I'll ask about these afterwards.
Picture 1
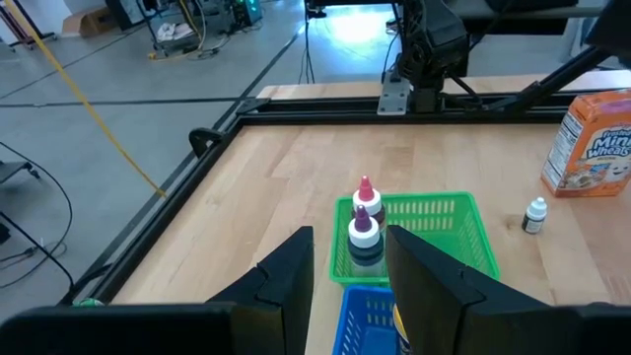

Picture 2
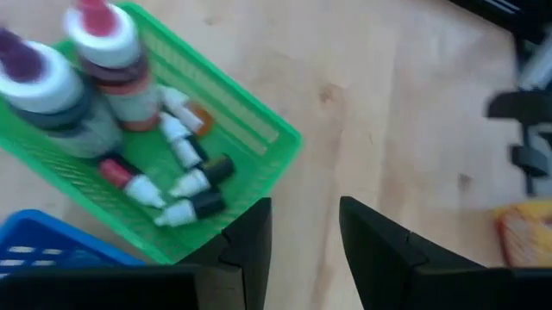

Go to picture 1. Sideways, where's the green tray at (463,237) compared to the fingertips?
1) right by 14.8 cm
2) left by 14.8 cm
1
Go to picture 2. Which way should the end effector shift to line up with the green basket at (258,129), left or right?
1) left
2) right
1
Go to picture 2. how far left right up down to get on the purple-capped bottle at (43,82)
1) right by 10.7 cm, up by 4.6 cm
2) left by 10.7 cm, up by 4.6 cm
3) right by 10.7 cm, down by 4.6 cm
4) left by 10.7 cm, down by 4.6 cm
2
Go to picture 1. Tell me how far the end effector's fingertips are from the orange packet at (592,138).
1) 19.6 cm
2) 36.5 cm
2
